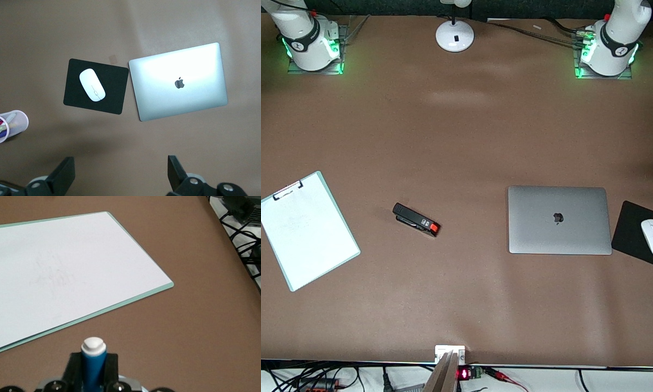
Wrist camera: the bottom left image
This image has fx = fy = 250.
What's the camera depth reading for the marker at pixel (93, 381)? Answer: Close to 149 mm.
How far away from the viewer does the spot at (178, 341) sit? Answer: That's 352 mm.
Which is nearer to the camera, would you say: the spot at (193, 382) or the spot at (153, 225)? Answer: The spot at (193, 382) sits closer.
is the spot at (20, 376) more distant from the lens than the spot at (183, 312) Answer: no
